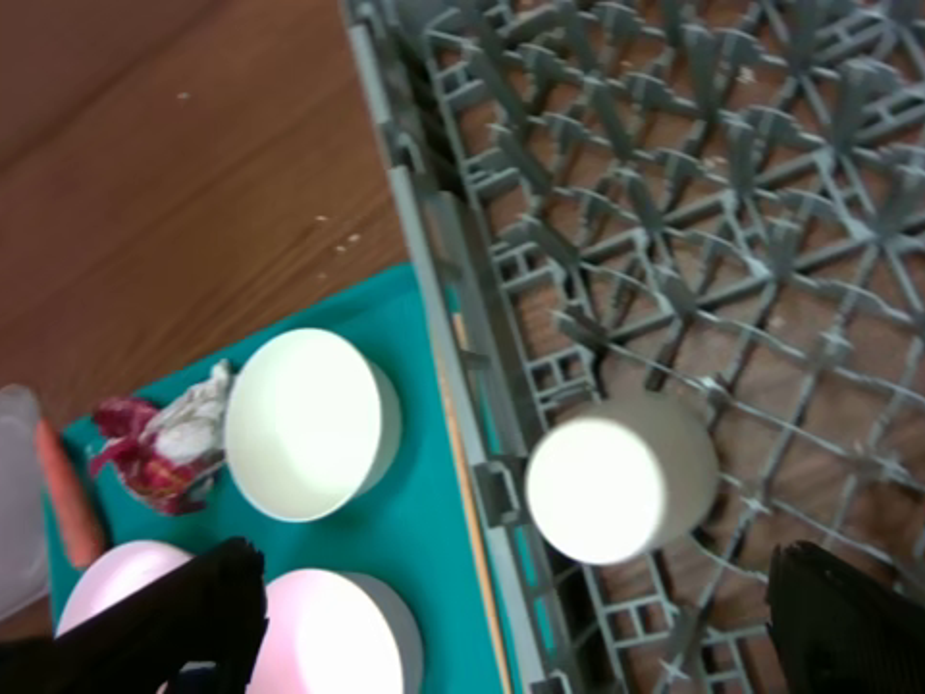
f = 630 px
| the teal tray at column 392, row 538 approach depth from fingertips | 24.7 centimeters |
| measured fingertip distance to the white bowl at column 315, row 421 | 36.3 centimeters |
| L/R offset from the gripper to the teal tray at column 392, row 538 | left 8.3 centimeters |
